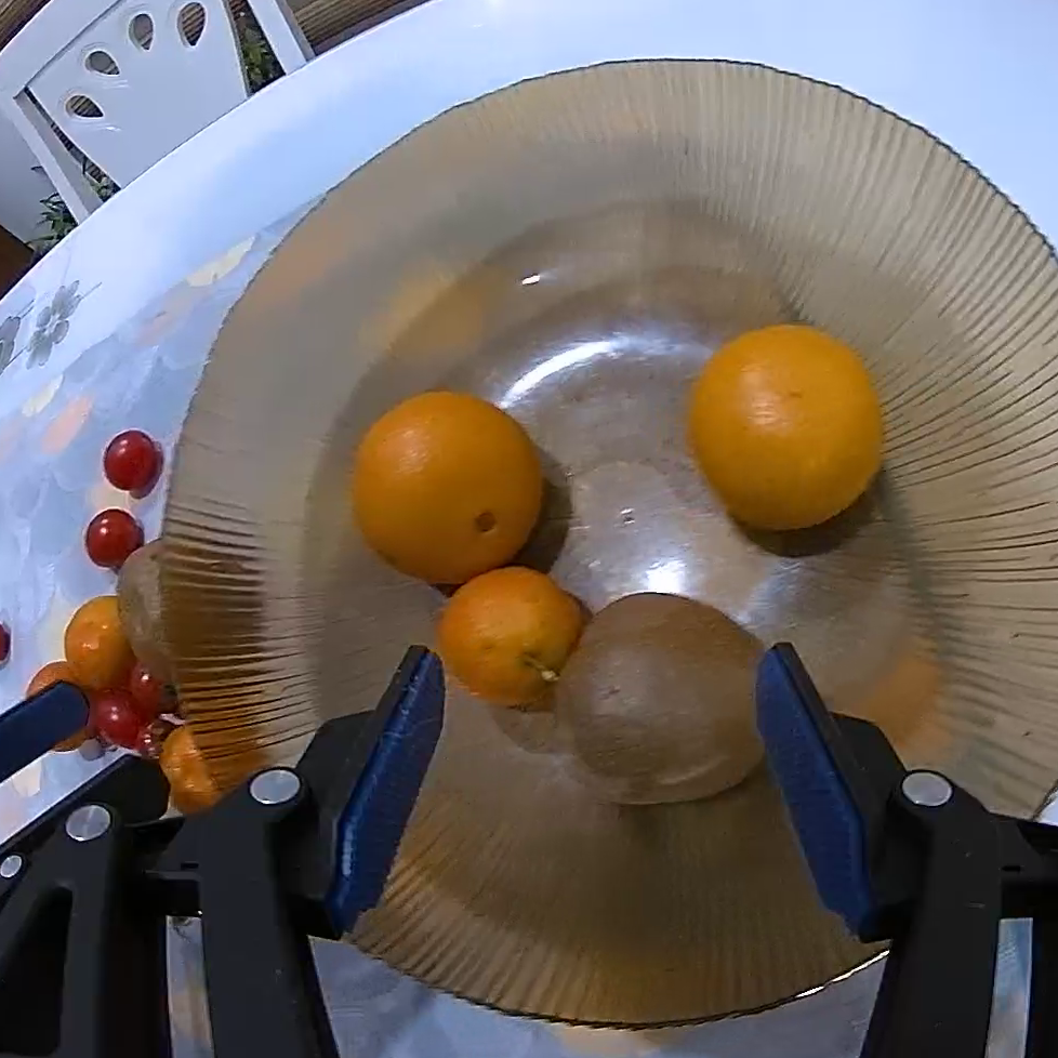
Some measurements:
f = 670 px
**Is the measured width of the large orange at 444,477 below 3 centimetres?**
No.

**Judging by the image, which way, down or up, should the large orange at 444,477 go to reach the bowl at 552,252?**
Up.

